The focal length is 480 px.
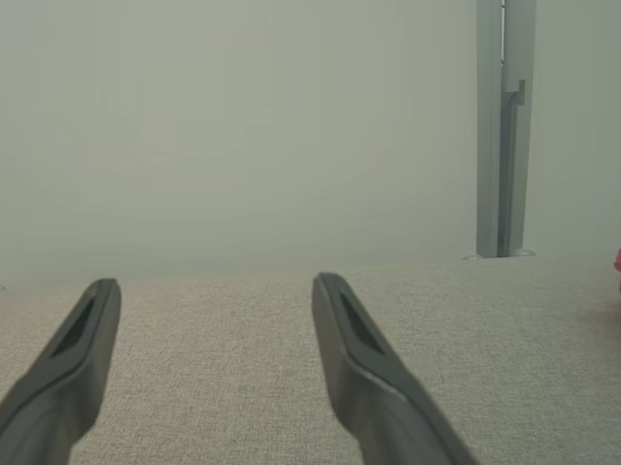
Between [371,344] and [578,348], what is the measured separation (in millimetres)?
325

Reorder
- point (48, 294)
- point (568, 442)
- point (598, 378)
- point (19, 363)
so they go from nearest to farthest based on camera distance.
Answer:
point (568, 442) < point (598, 378) < point (19, 363) < point (48, 294)

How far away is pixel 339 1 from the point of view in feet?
2.331

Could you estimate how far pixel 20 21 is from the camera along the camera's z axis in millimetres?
731

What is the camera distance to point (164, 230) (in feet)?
2.815

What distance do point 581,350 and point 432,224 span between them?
473 mm

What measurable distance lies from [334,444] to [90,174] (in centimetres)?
71.9

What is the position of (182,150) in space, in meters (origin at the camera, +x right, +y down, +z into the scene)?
(-0.217, -0.140, 0.800)

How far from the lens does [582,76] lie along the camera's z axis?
2.408 ft

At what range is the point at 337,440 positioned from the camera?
0.288 metres

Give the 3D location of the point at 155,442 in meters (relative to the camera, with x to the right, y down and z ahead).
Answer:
(-0.098, 0.135, 0.291)

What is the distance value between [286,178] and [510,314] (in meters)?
0.468

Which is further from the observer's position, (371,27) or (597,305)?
(371,27)

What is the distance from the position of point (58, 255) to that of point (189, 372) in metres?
0.685

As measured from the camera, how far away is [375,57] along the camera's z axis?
73.6 cm

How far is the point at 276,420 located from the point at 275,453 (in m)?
0.027

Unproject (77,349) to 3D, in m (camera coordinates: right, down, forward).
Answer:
(-0.041, 0.021, 0.078)

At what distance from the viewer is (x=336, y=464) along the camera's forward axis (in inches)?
10.72

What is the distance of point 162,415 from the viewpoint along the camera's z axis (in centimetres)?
31.3

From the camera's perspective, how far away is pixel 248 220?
0.840 m

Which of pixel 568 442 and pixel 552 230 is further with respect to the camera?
pixel 552 230

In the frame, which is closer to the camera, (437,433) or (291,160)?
(437,433)

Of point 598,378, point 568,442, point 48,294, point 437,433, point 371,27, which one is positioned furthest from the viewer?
point 371,27
